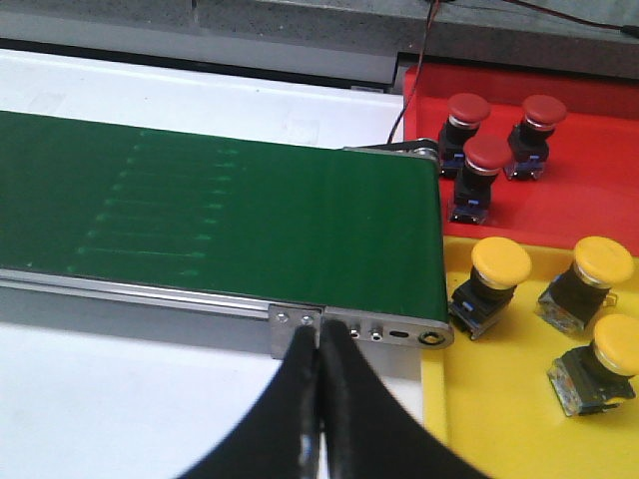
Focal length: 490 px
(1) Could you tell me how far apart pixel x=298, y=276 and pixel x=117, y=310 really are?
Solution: approx. 15.2 centimeters
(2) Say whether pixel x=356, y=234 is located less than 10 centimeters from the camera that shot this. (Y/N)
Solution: N
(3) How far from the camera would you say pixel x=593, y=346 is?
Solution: approx. 29.7 centimeters
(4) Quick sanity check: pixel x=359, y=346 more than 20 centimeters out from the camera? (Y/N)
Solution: Y
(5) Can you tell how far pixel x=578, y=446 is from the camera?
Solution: approx. 31.7 centimeters
